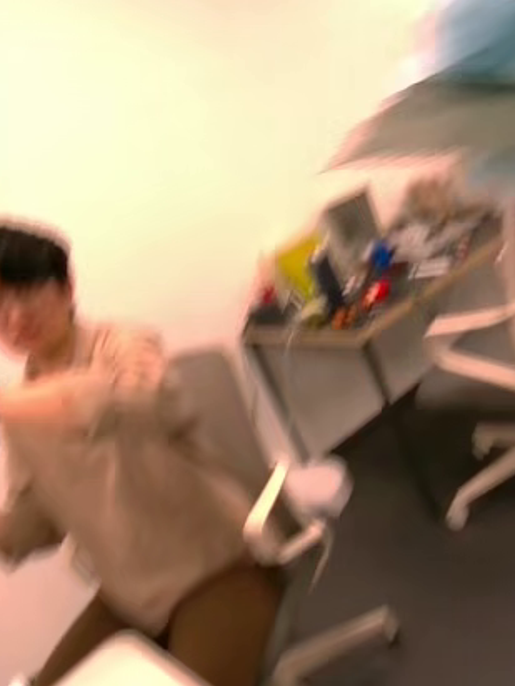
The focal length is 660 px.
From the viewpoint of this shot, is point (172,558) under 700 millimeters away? No
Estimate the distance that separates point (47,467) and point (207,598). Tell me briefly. Around 333 millimeters, point to point.
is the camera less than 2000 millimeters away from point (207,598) Yes
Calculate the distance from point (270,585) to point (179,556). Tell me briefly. I'd say 162 millimeters.
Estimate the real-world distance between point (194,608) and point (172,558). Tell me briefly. Approximately 88 millimeters.
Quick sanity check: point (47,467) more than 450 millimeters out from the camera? Yes
